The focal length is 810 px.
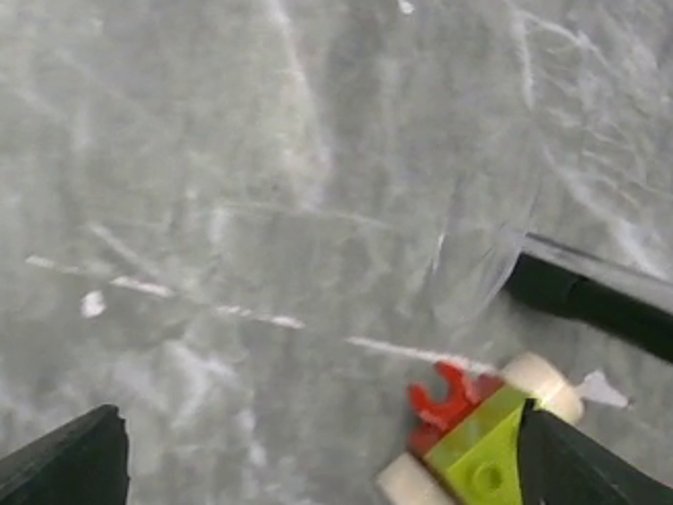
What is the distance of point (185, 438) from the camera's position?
9.34 inches

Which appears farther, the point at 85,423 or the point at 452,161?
the point at 452,161

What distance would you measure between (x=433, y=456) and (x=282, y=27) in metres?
0.13

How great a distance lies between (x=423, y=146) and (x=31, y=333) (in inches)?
5.04

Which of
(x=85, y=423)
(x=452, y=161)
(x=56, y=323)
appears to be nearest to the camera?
(x=85, y=423)

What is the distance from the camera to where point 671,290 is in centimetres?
26.7

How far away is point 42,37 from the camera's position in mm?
230

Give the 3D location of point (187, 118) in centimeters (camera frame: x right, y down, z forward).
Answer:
(-4.3, -3.8, 23.8)

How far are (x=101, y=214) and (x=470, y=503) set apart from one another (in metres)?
0.13

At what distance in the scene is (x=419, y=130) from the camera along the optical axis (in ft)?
0.82

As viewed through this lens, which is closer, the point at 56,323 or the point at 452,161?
the point at 56,323

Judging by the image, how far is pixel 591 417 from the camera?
0.860ft

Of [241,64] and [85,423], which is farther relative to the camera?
[241,64]

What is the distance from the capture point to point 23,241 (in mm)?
229

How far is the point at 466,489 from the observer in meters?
0.21

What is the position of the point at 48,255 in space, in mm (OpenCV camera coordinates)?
(-82, 1, 230)

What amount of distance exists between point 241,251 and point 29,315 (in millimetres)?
63

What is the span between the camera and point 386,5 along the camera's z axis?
9.78 inches

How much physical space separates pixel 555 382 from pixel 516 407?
2.8 cm

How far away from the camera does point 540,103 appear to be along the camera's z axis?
258 mm

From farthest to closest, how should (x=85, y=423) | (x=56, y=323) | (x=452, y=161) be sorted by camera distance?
1. (x=452, y=161)
2. (x=56, y=323)
3. (x=85, y=423)

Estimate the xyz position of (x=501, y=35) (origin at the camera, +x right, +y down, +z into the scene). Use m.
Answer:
(0.051, -0.066, 0.255)
